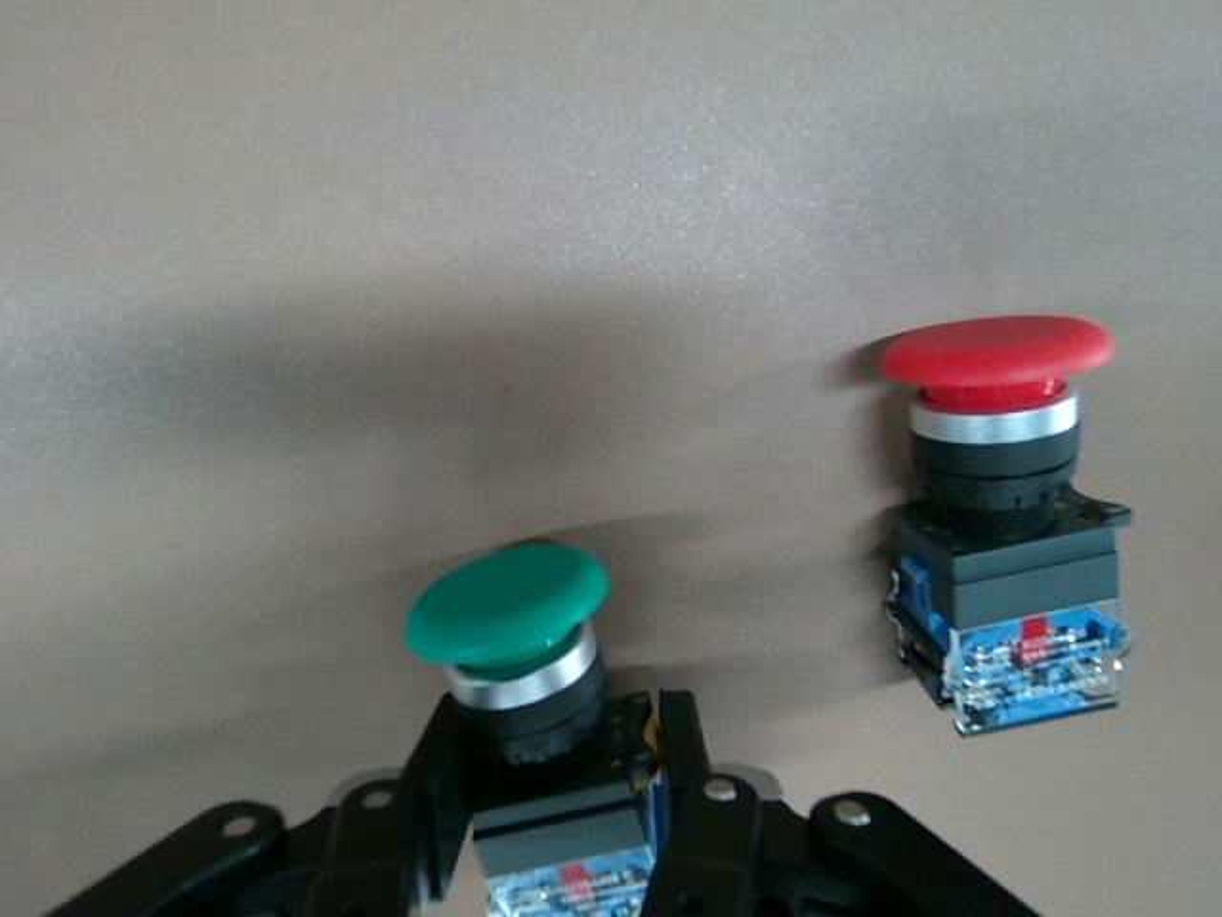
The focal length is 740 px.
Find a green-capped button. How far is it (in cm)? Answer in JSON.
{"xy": [499, 612], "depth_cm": 13.0}
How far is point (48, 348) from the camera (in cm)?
13.9
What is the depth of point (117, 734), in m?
0.158
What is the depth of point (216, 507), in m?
0.148
